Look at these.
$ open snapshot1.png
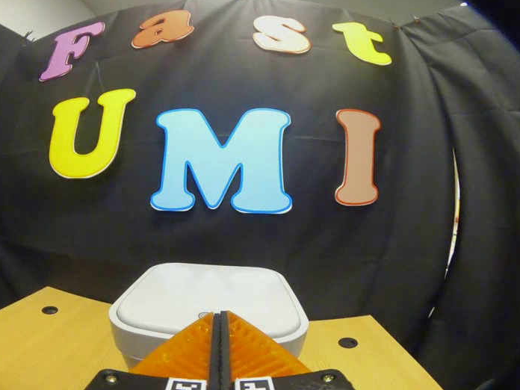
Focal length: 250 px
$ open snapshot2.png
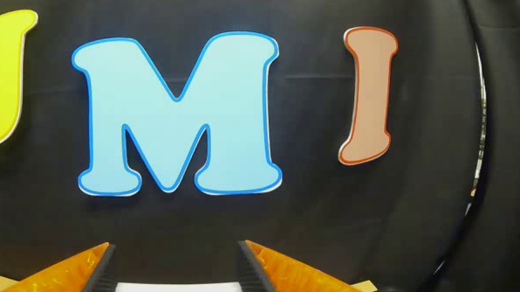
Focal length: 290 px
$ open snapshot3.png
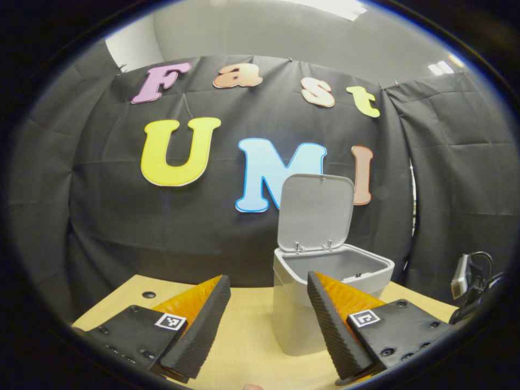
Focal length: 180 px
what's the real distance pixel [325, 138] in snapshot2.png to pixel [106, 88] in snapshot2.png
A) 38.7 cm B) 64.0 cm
A) 38.7 cm
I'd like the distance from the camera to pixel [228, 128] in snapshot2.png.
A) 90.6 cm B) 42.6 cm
B) 42.6 cm
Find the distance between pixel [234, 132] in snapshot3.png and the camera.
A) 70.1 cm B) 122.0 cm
A) 70.1 cm
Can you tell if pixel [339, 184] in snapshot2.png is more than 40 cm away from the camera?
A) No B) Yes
B) Yes
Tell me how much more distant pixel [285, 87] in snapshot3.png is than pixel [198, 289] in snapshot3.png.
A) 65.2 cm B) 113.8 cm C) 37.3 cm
A) 65.2 cm
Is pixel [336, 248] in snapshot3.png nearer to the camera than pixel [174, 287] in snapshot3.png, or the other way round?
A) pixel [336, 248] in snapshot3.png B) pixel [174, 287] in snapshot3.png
A) pixel [336, 248] in snapshot3.png
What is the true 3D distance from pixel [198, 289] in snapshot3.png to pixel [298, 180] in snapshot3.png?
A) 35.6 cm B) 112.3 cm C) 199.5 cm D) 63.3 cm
A) 35.6 cm
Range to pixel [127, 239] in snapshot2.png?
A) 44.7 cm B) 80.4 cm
A) 44.7 cm
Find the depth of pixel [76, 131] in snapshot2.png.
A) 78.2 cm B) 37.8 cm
B) 37.8 cm
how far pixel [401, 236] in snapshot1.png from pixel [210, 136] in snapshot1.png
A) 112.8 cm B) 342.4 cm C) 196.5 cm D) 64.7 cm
D) 64.7 cm
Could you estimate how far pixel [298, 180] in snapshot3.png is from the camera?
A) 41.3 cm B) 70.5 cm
A) 41.3 cm
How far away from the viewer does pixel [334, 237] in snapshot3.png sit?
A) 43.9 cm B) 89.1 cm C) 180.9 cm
A) 43.9 cm
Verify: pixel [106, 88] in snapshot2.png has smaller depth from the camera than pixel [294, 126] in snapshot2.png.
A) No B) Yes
B) Yes
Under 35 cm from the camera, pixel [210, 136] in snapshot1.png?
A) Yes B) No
B) No
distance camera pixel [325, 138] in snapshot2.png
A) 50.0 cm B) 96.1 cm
A) 50.0 cm
